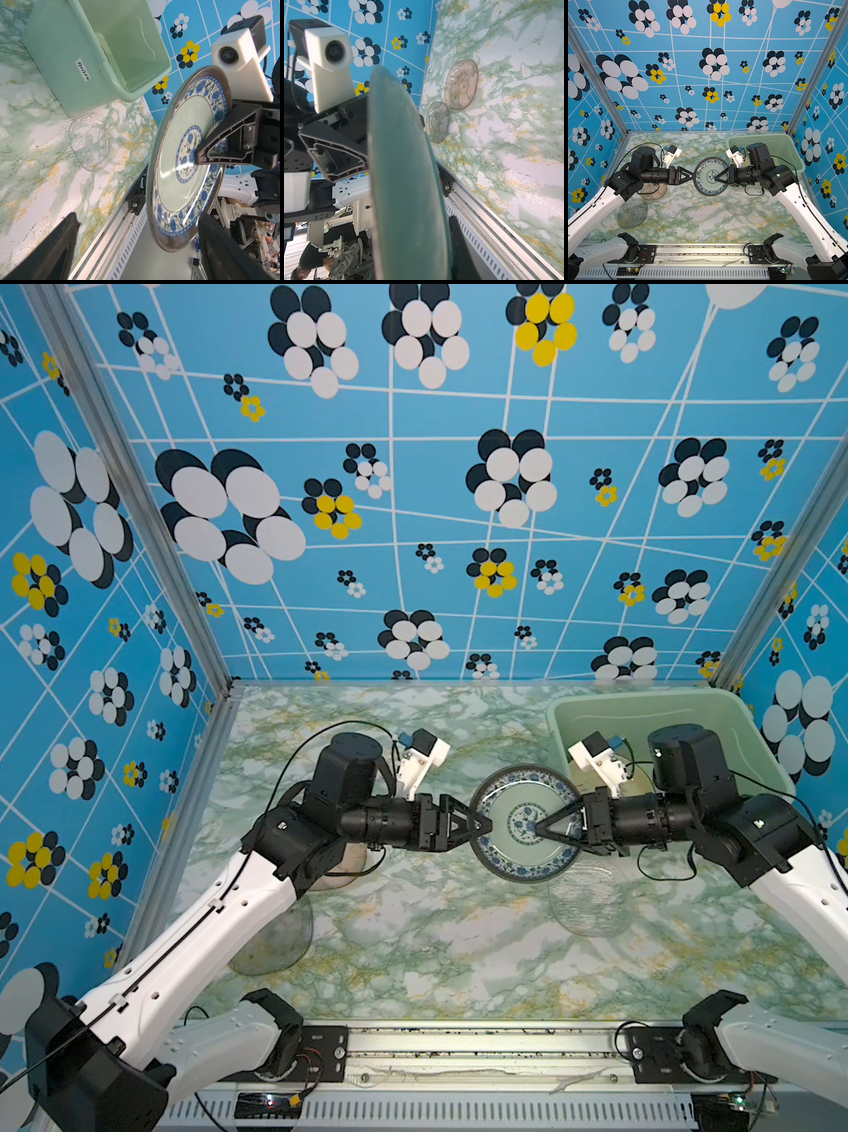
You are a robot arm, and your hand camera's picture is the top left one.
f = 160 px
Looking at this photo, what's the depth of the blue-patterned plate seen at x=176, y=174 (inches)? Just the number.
5.6
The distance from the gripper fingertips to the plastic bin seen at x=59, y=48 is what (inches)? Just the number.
12.6
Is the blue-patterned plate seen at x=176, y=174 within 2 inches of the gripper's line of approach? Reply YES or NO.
YES
